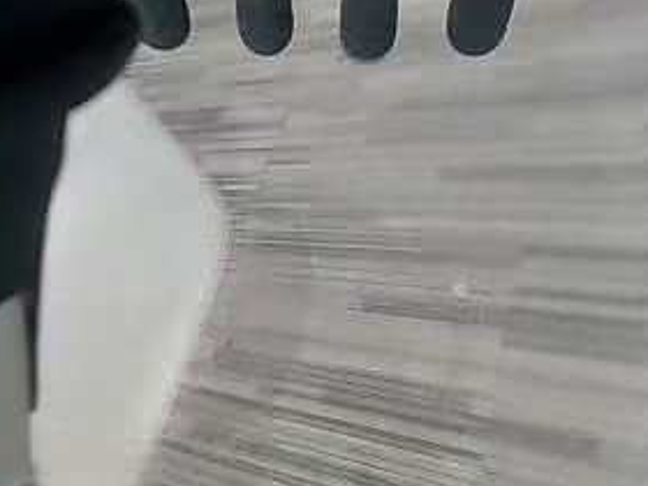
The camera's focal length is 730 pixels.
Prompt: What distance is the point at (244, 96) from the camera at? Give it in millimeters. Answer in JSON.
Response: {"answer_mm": 1233}

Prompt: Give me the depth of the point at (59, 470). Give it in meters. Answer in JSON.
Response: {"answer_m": 0.816}

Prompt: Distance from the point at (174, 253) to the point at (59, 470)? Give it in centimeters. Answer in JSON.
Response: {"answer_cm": 28.3}

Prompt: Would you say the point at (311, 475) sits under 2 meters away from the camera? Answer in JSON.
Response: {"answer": true}

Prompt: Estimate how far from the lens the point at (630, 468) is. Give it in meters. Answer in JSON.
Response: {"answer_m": 0.659}

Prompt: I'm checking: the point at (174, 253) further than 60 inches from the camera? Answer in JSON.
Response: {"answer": false}

